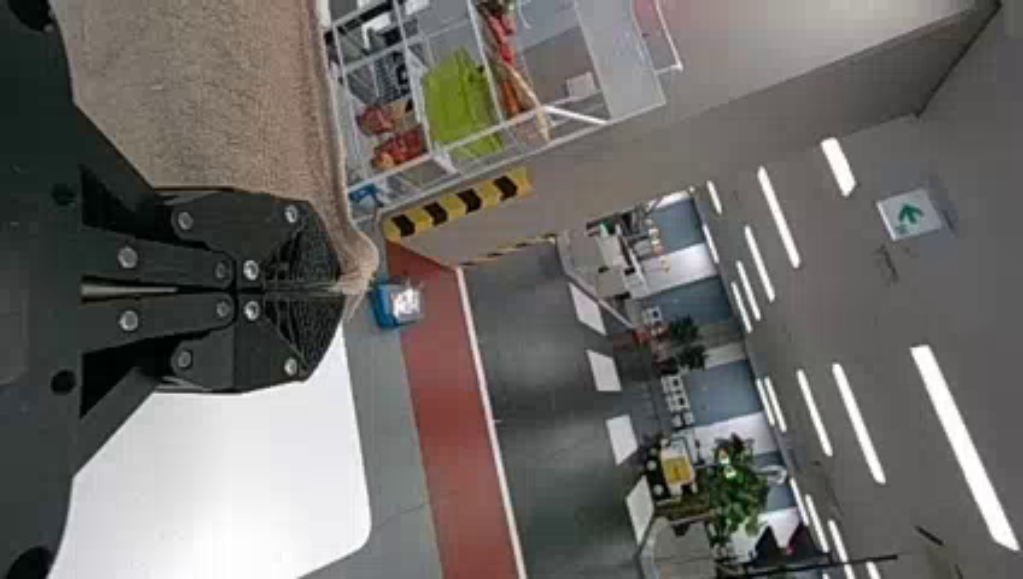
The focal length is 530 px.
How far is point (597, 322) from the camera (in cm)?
801.4
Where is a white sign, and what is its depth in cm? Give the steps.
Location: (910, 215)
Edge pixels: (904, 193), (917, 234)
Apparent size = √((917 − 904)² + (234 − 193)²) = 43 px
Physical size ≈ 22.8 cm
Depth = focal length × physical size / apparent size = 530 × 22.8 / 43 = 281.0 cm
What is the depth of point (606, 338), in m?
8.313
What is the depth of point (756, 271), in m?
8.958
